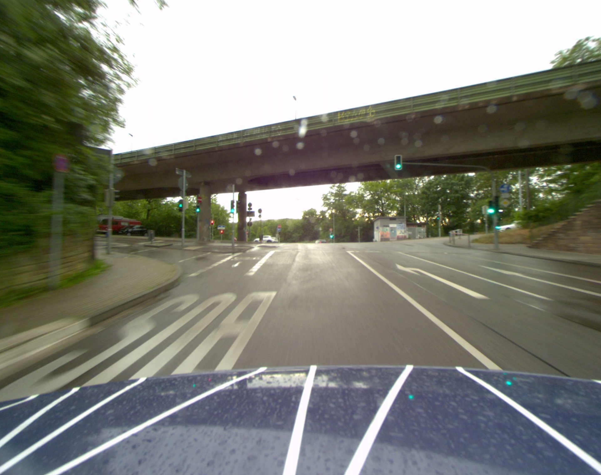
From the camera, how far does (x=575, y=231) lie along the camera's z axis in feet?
45.6

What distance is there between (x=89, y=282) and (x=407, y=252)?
1590 centimetres

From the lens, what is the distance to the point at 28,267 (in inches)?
239

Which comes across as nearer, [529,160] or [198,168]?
[529,160]

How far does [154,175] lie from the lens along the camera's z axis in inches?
1165

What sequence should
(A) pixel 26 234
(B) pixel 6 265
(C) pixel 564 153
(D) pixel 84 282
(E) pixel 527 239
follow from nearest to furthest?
(B) pixel 6 265 < (A) pixel 26 234 < (D) pixel 84 282 < (C) pixel 564 153 < (E) pixel 527 239

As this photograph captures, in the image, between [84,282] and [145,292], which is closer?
[145,292]

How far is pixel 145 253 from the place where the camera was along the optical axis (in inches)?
651

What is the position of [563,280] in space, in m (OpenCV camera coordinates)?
(8.40, 1.35, 8.68)

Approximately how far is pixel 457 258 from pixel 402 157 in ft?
24.7

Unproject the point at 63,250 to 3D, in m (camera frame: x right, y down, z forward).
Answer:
(-5.57, 0.29, 7.06)

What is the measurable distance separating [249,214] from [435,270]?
25581 mm

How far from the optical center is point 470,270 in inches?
409

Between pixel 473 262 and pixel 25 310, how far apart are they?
15.1 meters

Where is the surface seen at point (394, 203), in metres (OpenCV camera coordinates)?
(20.06, -7.16, 58.54)

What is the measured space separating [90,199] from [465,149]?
738 inches

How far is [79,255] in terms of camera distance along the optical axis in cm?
778

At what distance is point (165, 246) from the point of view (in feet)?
65.3

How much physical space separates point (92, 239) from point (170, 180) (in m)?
21.1

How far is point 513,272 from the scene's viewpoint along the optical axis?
34.3 feet

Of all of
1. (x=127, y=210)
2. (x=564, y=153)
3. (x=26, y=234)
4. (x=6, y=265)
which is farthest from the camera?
(x=127, y=210)

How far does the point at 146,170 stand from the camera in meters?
29.3
